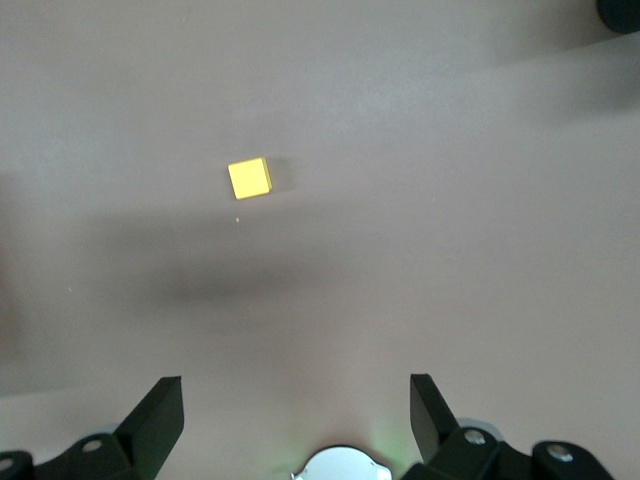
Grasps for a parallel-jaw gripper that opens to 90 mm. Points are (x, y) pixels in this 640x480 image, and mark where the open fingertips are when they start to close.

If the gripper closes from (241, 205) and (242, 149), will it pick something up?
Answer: Yes

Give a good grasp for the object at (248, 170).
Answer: [[230, 182], [276, 172]]

